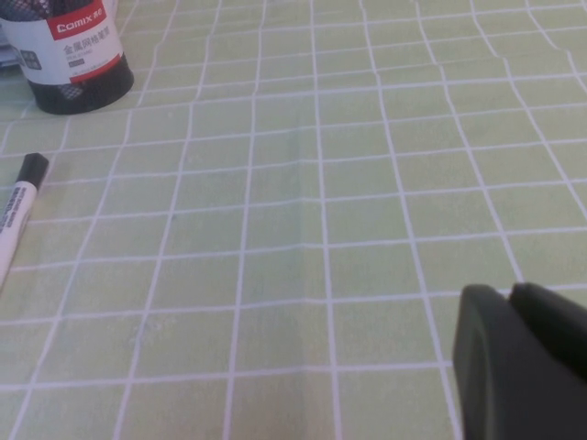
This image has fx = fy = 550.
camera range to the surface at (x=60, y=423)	9.7 inches.
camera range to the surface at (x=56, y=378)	10.5 inches.
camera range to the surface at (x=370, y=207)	13.1 inches.
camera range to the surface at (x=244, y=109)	17.0 inches.
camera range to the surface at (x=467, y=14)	20.3 inches.
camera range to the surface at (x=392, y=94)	16.7 inches.
